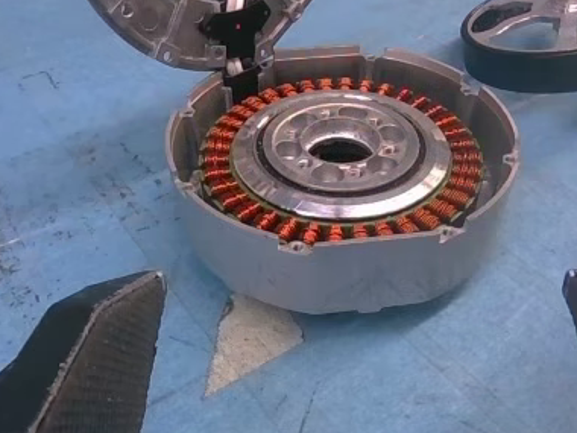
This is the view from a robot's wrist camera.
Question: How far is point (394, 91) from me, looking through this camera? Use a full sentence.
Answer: The camera is separated from point (394, 91) by 19.7 centimetres.

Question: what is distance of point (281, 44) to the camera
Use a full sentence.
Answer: Looking through the camera, point (281, 44) is about 27.3 centimetres away.

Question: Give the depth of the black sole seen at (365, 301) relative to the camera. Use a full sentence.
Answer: I can't tell, because I don't see any black sole.

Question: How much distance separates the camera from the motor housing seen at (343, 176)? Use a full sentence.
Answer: By my estimate, the motor housing seen at (343, 176) is 16.1 centimetres from the camera.

